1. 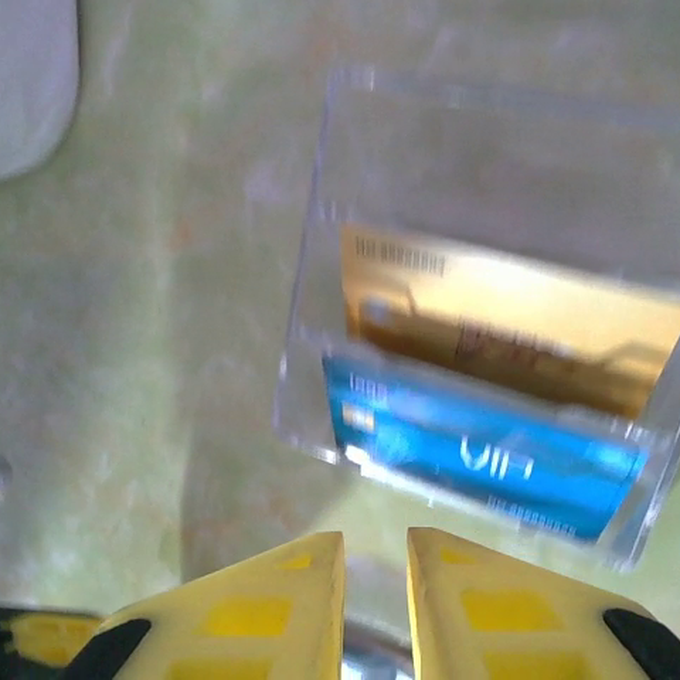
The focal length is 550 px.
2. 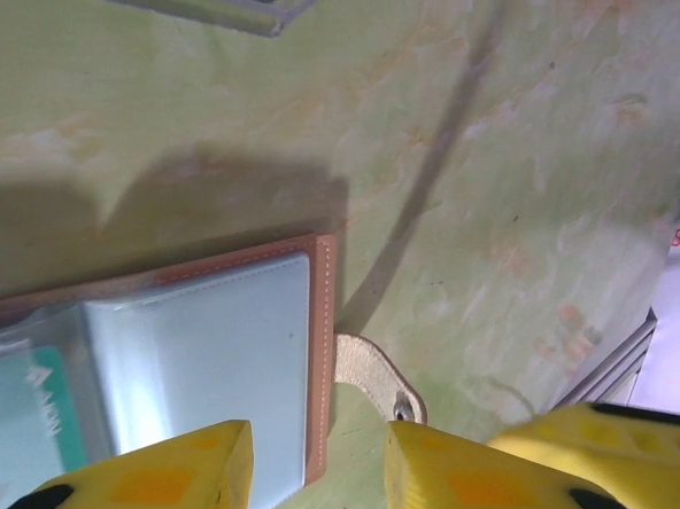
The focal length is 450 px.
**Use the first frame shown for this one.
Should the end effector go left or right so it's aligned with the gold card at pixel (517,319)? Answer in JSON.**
{"value": "right"}

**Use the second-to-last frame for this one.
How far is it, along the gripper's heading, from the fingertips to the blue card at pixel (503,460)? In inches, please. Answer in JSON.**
{"value_in": 2.3}

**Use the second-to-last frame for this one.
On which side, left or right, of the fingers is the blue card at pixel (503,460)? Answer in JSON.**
{"value": "right"}

